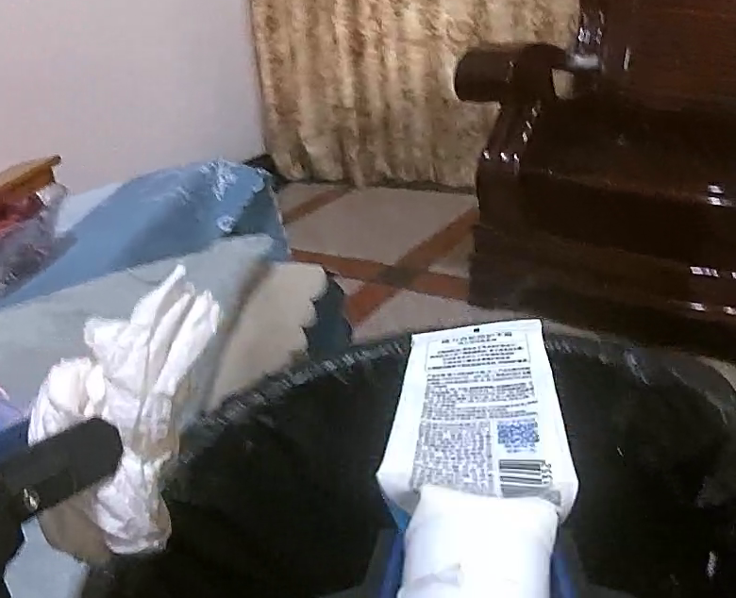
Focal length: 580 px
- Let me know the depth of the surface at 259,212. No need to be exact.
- around 112 cm
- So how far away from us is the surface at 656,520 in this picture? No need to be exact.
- around 26 cm
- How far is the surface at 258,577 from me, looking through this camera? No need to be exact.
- around 31 cm
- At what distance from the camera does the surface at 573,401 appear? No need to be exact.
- around 30 cm
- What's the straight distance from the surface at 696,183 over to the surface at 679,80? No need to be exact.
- around 53 cm
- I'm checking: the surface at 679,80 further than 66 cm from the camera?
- yes
